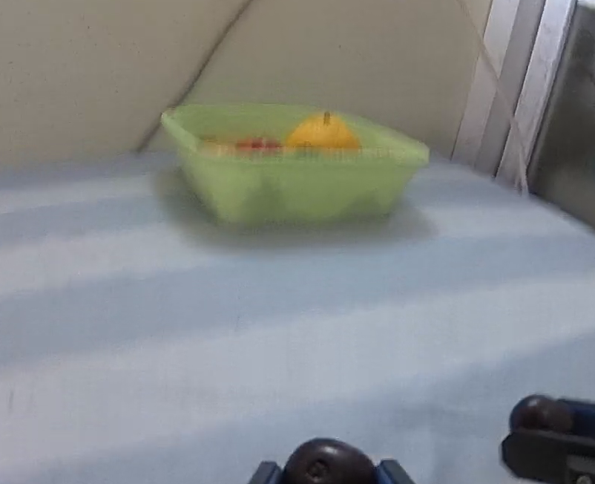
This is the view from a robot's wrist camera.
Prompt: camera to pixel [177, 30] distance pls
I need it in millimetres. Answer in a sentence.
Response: From the lens, pixel [177, 30] is about 496 mm away.

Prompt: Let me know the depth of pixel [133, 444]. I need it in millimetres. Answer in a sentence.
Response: Pixel [133, 444] has a depth from the camera of 188 mm.

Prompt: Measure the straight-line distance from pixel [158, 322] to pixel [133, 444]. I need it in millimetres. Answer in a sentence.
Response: Pixel [133, 444] lies at a distance from pixel [158, 322] of about 79 mm.

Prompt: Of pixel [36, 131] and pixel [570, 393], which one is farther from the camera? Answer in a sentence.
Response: From the camera's viewpoint, the farther of pixel [570, 393] and pixel [36, 131] is pixel [36, 131].

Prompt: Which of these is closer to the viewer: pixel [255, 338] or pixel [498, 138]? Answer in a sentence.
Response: Out of pixel [255, 338] and pixel [498, 138], closest to the camera is pixel [255, 338].

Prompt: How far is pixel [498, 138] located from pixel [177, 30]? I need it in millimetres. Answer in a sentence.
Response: Pixel [177, 30] lies at a distance from pixel [498, 138] of about 442 mm.

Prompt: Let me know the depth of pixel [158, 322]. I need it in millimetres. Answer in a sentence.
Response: In this image, the depth of pixel [158, 322] is roughly 258 mm.

